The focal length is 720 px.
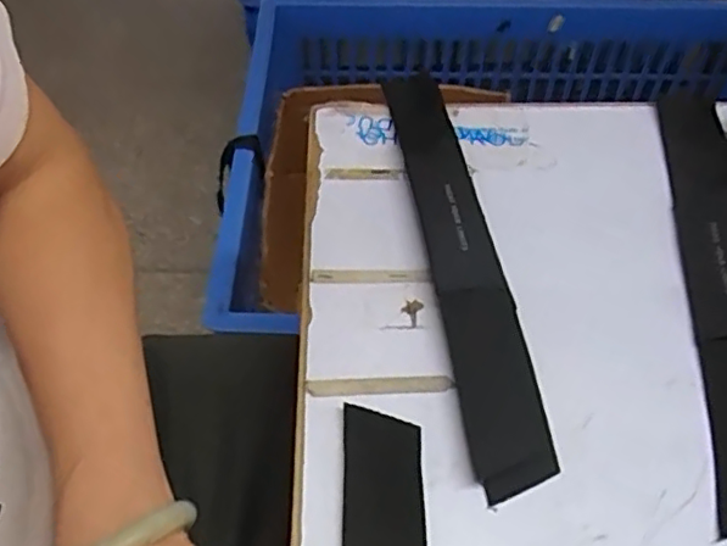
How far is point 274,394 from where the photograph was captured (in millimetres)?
461

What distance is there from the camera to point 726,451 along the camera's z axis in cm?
35.5

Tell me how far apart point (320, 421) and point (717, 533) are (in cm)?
19.3

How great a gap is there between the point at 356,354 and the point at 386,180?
131 mm

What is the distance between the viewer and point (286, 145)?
1039mm

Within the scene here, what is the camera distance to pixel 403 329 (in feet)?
1.313

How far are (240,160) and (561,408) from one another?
0.625m

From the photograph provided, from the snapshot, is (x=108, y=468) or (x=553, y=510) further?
(x=553, y=510)

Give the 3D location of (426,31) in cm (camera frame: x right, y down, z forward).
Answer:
(10.3, -39.4, 117.3)

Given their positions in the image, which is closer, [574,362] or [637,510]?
[637,510]

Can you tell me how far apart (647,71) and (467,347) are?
0.901m

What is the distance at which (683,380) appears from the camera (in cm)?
38.2

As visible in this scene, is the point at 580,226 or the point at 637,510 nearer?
the point at 637,510

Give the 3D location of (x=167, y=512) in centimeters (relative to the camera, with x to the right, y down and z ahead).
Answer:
(-8.2, 10.0, 30.1)

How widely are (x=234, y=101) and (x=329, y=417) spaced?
1483 mm

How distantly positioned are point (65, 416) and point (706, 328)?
12.99 inches

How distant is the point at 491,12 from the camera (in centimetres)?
109.5

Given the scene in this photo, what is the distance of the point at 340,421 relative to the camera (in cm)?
36.6

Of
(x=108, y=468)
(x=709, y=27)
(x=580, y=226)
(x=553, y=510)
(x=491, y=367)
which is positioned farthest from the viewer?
(x=709, y=27)

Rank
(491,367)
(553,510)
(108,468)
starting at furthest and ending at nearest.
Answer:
1. (491,367)
2. (553,510)
3. (108,468)

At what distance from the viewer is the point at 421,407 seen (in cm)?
37.0

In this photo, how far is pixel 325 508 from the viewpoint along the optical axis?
341 millimetres

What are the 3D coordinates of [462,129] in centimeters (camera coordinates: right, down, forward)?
(6.8, -9.9, 49.6)
